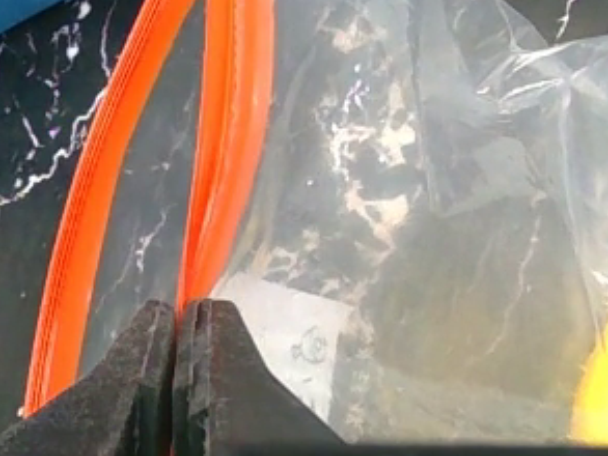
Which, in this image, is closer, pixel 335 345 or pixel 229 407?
pixel 229 407

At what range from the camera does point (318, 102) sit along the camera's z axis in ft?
1.285

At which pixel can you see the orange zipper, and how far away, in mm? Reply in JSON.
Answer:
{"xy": [231, 61], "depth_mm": 172}

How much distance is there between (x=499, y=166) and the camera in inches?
14.80

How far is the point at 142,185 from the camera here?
1.339ft

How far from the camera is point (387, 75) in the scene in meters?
0.393

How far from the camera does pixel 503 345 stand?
35.9cm

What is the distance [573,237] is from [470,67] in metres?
0.084

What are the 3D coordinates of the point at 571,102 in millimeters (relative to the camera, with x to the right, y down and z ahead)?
(108, -51, 377)

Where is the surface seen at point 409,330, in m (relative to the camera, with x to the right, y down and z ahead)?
(0.041, 0.041, 0.363)

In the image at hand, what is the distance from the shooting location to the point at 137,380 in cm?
10.4

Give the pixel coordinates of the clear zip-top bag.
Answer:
[470, 164]

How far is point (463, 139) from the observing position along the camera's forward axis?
0.380 m

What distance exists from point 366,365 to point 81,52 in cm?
20.4

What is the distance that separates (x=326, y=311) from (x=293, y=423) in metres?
0.278

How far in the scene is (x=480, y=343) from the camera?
360 mm

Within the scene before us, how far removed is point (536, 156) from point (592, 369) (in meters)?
0.087
